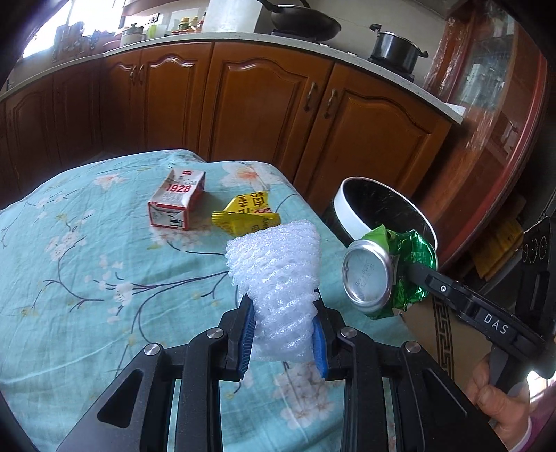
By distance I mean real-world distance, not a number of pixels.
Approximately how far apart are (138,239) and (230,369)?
0.743ft

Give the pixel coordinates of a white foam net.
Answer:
(278, 278)

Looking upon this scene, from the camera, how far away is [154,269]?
0.671 feet

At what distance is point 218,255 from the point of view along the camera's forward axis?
0.239 meters

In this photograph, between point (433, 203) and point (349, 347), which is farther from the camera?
point (433, 203)

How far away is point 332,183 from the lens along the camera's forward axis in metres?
0.866

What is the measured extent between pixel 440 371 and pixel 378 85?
81.6cm

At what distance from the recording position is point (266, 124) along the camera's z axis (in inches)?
31.15

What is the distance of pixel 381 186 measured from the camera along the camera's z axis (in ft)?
1.424

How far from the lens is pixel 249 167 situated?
39.0cm

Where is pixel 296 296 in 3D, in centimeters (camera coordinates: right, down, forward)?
(0.9, 3.1, 11.0)

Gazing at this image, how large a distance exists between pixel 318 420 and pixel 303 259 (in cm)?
15.3

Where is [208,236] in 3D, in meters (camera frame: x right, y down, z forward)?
(-0.087, 0.000, 0.255)

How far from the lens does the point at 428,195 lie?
75.4 cm

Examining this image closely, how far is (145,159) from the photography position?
449 millimetres

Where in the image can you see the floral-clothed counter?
(69, 278)

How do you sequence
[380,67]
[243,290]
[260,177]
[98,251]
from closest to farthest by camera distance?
1. [243,290]
2. [98,251]
3. [260,177]
4. [380,67]

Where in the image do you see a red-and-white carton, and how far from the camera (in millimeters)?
(176, 199), 240 millimeters

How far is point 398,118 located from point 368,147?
17.0 cm

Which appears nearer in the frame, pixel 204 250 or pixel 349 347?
pixel 349 347

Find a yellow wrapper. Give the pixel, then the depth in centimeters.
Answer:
(246,217), 22.7 centimeters
